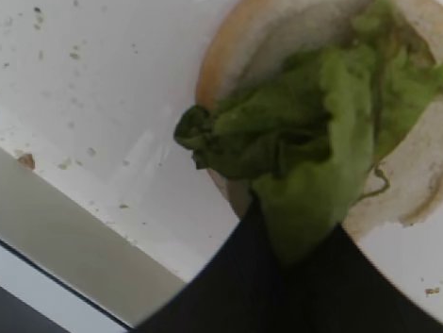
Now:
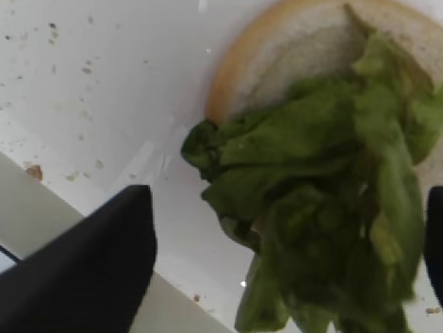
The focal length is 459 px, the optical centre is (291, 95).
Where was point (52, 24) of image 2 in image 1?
[37, 9]
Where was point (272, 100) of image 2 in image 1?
[264, 81]
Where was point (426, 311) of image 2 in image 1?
[425, 291]
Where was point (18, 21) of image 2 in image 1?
[2, 6]
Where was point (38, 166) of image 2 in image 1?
[29, 154]
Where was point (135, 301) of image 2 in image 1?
on the gripper
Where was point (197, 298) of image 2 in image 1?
hidden
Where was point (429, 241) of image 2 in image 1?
on the gripper
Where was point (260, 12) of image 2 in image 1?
out of view
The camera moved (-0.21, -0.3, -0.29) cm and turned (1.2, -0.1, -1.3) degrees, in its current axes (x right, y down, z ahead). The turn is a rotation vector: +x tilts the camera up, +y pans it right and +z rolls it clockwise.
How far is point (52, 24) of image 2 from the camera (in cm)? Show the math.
Same point in image 1: (37, 9)
Lens distortion: small
With the camera's turn undone = (37, 9) rotated by (-1.2, 0.1, 1.3) degrees = (41, 13)
Disparity in x = 41 - 52 = -11 px
Pixels from centre = 41 - 291 = -250 px
Depth = (focal length * move right - pixels from centre * move ahead) / disparity = (459 * (-0.21) - (-250) * (-0.29)) / (-11) = (-96.39 - 72.5) / (-11) = -168.89 / (-11) = 15.4 cm
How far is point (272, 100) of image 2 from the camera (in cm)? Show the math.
Same point in image 1: (264, 81)
Lens distortion: small
With the camera's turn undone = (264, 81) rotated by (-1.2, 0.1, 1.3) degrees = (265, 90)
Disparity in y = 90 - 100 = -10 px
Pixels from centre = 90 - 95 = -5 px
Depth = (focal length * move down - pixels from centre * move ahead) / disparity = (459 * (-0.3) - (-5) * (-0.29)) / (-10) = (-137.7 - 1.45) / (-10) = -139.15 / (-10) = 13.9 cm
